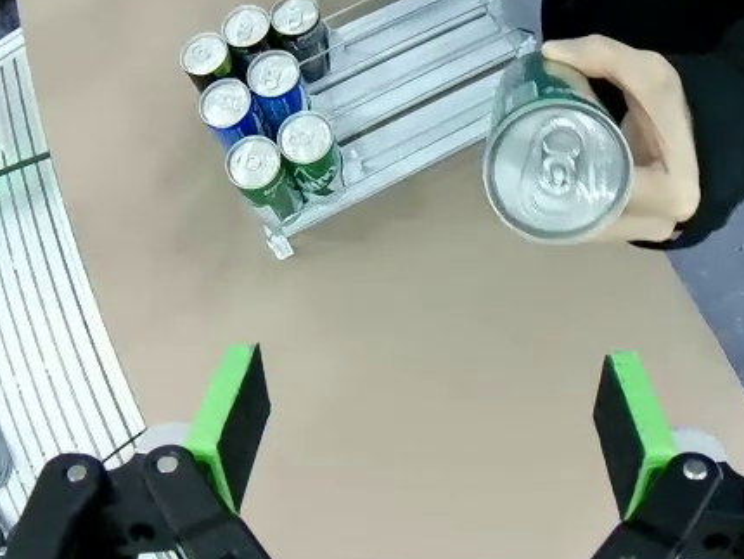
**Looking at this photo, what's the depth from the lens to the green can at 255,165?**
That's 548 millimeters.

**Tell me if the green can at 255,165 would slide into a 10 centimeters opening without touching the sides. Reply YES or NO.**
YES.

